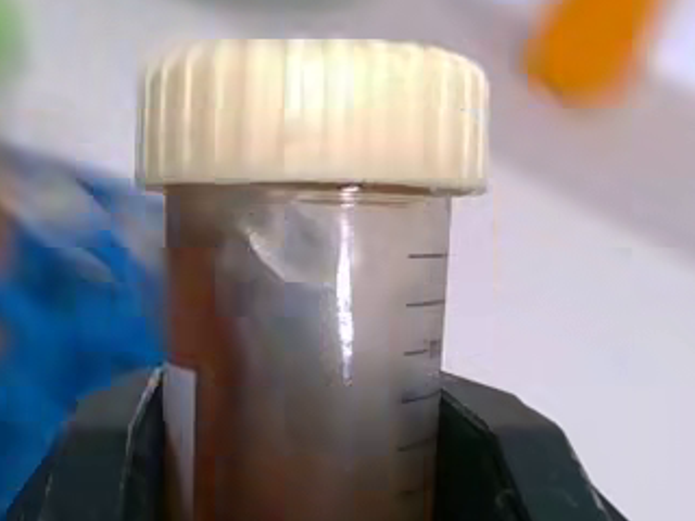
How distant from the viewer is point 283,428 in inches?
2.92

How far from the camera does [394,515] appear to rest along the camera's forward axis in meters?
0.078

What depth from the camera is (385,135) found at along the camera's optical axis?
0.251 ft

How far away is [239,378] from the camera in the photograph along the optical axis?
0.075m

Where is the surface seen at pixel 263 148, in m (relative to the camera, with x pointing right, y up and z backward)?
(-0.007, 0.009, -0.074)

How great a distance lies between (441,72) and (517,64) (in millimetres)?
472

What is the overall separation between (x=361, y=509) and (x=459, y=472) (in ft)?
0.035

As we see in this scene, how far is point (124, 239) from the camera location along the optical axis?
0.247 meters

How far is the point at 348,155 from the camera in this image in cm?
7.5

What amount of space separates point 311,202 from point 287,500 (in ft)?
0.086

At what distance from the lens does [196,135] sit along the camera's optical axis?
7.7cm

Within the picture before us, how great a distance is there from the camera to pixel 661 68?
1.886 feet

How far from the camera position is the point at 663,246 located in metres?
0.425

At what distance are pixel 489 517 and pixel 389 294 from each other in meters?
0.021

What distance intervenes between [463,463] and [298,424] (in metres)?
0.017

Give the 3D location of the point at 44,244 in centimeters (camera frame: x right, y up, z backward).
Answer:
(-8.5, 0.5, -23.4)

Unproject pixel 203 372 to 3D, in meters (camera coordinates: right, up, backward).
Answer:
(-0.013, -0.010, -0.077)
